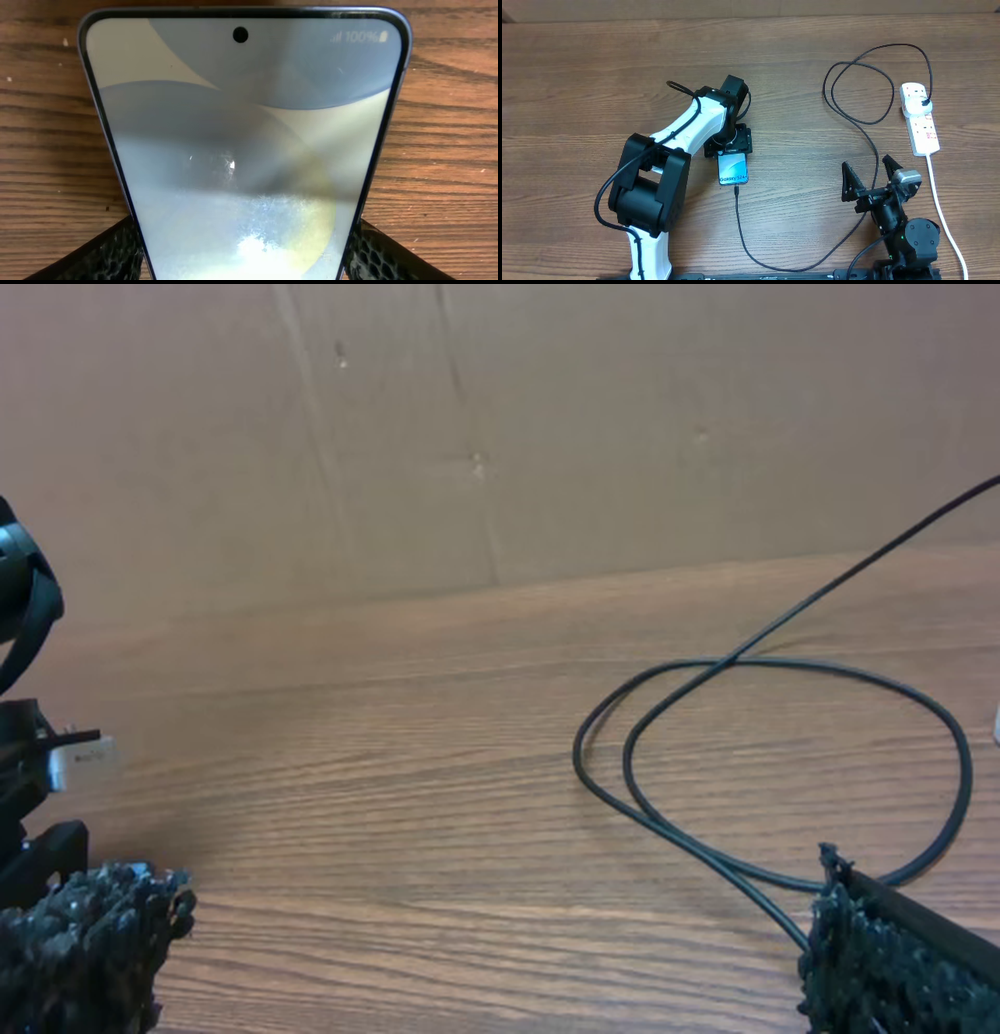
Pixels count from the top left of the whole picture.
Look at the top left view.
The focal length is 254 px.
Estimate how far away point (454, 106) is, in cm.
8.1
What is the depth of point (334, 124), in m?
0.07
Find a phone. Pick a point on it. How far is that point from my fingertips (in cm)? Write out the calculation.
Where the fingertips would meet: at (246, 230), depth ≈ 9.5 cm
Phone: at (245, 116), depth ≈ 6.7 cm
Ahead = object depth − fingertip depth = 6.7 − 9.5 = -2.8 cm
Right of the fingertips ≈ 0.0 cm
Down from the fingertips ≈ -4.0 cm
Total distance = √(ahead² + right² + down²) = √((-2.8)² + 0.0² + (-4.0)²) = 4.9 cm
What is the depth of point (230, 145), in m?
0.07
